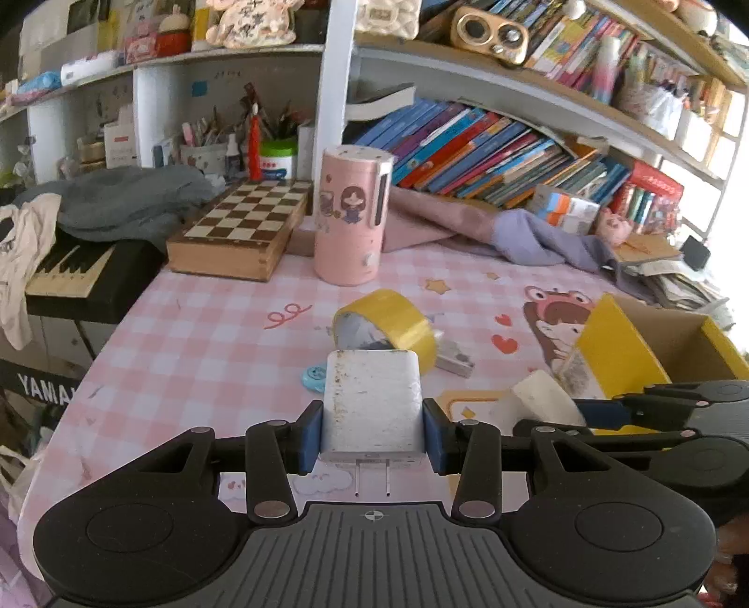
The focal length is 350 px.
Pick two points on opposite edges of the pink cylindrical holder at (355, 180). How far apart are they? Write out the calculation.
Actual size ≈ 8.2 cm
Edges: (316, 210), (384, 220)
Size in the image = √((384 − 316)² + (220 − 210)²) = 69 px
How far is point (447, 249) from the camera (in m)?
0.575
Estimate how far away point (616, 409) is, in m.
0.175
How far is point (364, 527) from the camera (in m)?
0.056
